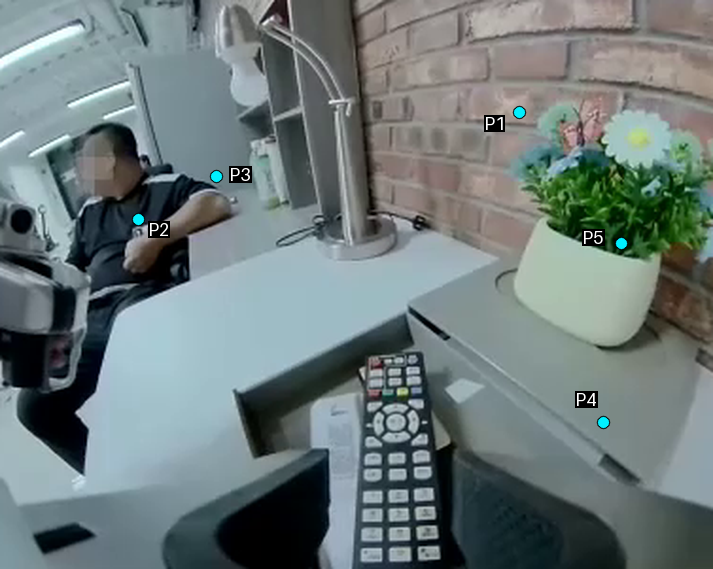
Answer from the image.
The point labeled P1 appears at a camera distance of 316 mm.
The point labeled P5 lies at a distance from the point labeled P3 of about 1803 mm.
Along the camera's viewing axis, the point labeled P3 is 1550 mm out.
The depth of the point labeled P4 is 133 mm.
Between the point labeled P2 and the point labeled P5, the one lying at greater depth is the point labeled P2.
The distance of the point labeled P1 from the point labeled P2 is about 1127 mm.
